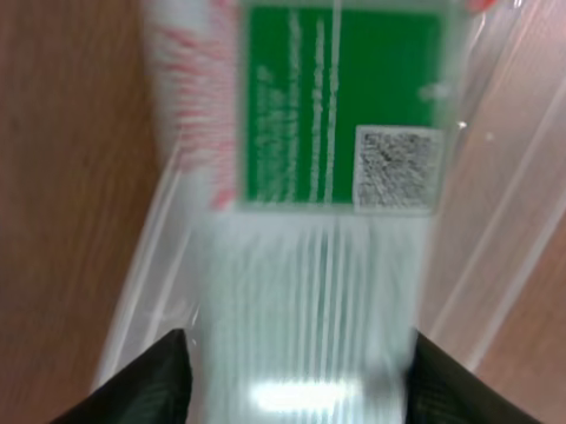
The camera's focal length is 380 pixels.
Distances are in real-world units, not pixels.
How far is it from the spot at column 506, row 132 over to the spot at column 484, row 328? 12.1 centimeters
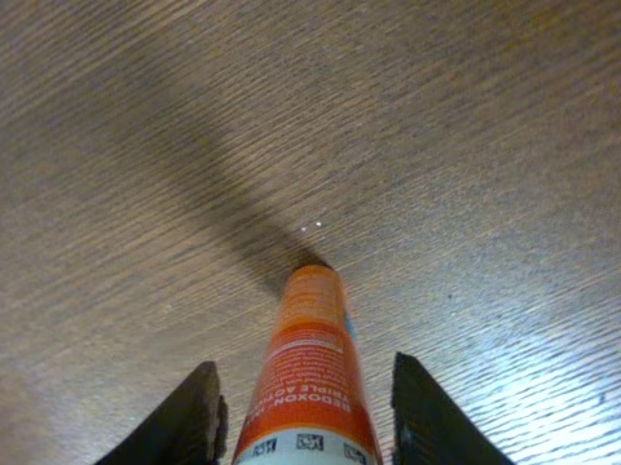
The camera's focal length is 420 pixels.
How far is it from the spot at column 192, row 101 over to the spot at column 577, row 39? 16.0 centimeters
